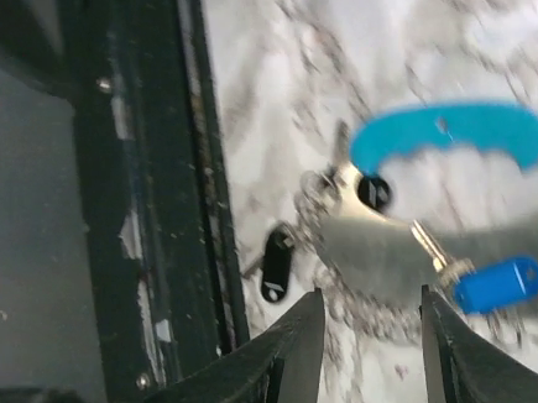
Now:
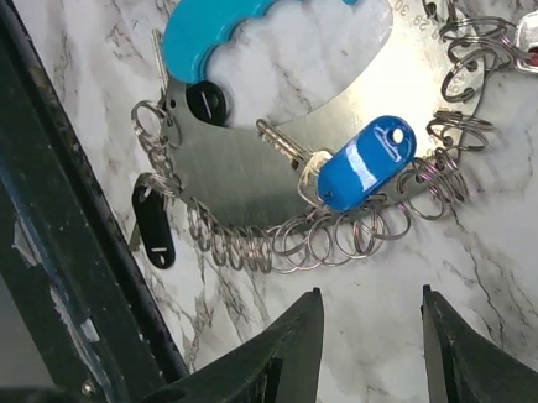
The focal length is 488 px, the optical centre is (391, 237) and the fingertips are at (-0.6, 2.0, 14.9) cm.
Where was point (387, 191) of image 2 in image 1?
[509, 311]
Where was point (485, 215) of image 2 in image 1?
out of view
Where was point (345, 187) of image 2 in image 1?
[476, 296]
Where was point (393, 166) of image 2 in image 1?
[521, 294]
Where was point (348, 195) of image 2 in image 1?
[476, 302]
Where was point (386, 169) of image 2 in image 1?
[515, 296]
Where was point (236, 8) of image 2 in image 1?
[428, 136]
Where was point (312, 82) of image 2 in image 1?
[469, 210]
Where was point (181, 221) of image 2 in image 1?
[304, 271]
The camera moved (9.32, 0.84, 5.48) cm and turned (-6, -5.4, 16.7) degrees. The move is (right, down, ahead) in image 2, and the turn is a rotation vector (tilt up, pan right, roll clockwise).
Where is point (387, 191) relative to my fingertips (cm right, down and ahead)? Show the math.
Same point in image 1: (509, 311)
Lens distortion: small
With the camera's turn undone = (509, 311) rotated by (6, 5.4, -16.7) degrees = (567, 217)
Parallax in x = 567 - 387 = 180 px
Pixels from centre = 567 - 391 = 176 px
Depth = (focal length * move right - pixels from centre * move ahead) / parallax = (488 * 9.32 - 176 * 5.48) / 180 = (4548.16 - 964.48) / 180 = 3583.68 / 180 = 19.9 cm
Right of the camera = (x - centre x) * depth / focal length = (387 - 391) * 19.9 / 488 = -0.2 cm
Down from the camera = (y - centre y) * depth / focal length = (191 - 237) * 19.9 / 488 = -1.9 cm
Offset = (right, down, depth) - fingertips = (-0.2, -1.9, 19.9) - (-0.6, 2.0, 14.9) = (0.4, -3.9, 5.0) cm
If I closed now, would that point be between the fingertips? no
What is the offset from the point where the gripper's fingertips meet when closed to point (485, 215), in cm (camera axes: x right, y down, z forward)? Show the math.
Same point in image 1: out of view, so can't triangulate
Estimated depth ~ 18.8 cm
Right of the camera = (x - centre x) * depth / focal length = (485 - 391) * 18.8 / 488 = 3.6 cm
Down from the camera = (y - centre y) * depth / focal length = (215 - 237) * 18.8 / 488 = -0.8 cm
Offset = (right, down, depth) - fingertips = (3.6, -0.8, 18.8) - (-0.6, 2.0, 14.9) = (4.2, -2.8, 3.9) cm
If I closed now, would that point be between the fingertips? no
